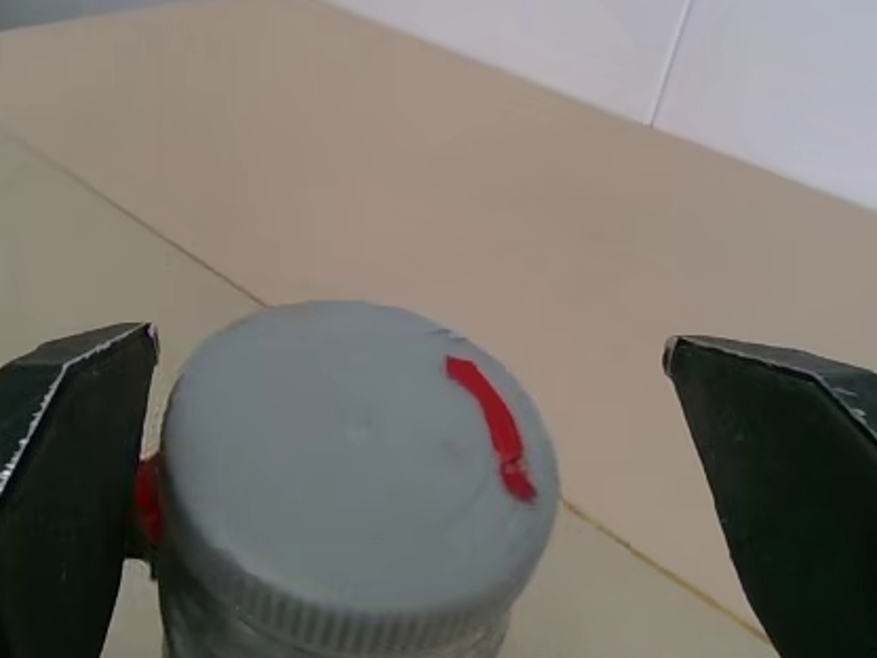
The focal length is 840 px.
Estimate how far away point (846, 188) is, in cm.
58.4
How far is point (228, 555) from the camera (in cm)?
7.4
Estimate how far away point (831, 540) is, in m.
0.072
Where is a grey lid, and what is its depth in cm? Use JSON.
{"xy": [355, 475], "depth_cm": 8.0}
